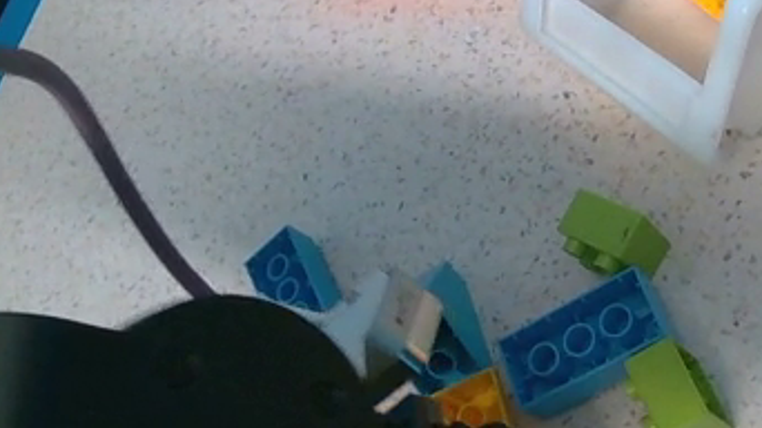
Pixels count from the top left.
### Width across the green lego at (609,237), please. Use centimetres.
About 2.6 centimetres across.

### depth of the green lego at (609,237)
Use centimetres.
It's roughly 33.0 centimetres from the lens.

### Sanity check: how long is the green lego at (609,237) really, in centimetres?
around 4.1 centimetres

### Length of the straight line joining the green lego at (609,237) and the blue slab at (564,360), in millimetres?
Best guess: 50 millimetres.

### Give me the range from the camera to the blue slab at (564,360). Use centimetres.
33.7 centimetres.

